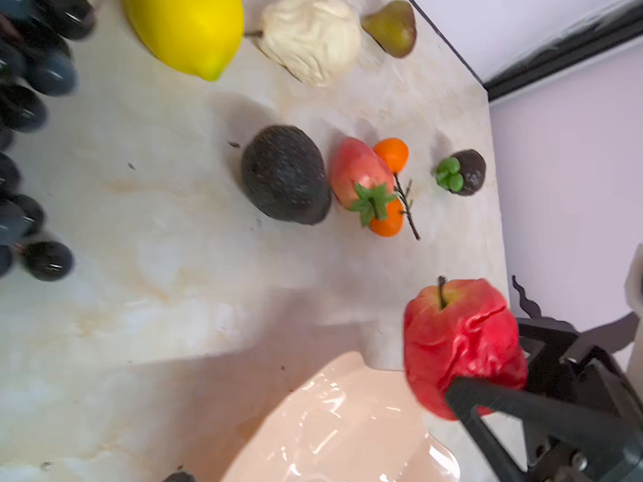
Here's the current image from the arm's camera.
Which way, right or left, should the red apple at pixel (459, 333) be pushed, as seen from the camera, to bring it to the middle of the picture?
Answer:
Left.
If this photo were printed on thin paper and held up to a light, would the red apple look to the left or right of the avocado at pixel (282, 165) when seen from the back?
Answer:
Left.
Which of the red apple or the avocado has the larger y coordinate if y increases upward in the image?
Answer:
The avocado.
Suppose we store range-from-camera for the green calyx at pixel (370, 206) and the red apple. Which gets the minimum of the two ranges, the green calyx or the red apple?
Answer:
The red apple.
